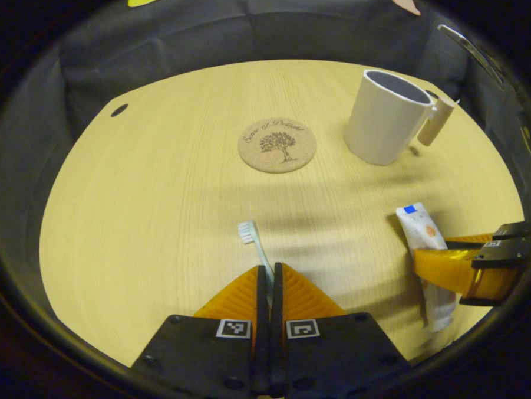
Poking the toothpaste tube so it moves toward the image's vertical centre line: left or right side? -> right
Would the cup be right of centre in a horizontally flipped copy of this image? -> no
